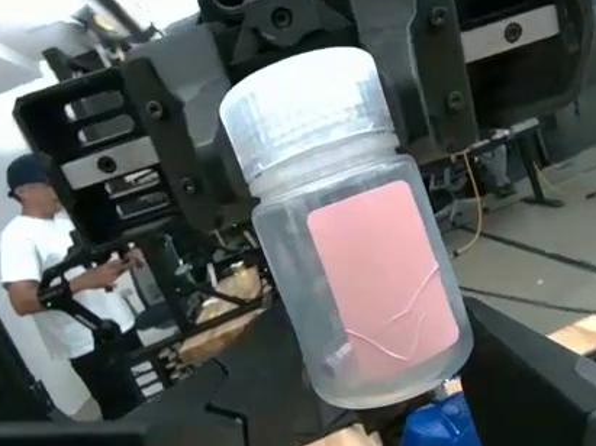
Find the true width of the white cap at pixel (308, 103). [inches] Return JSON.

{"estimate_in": 0.6}

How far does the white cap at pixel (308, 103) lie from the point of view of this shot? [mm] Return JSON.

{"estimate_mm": 81}

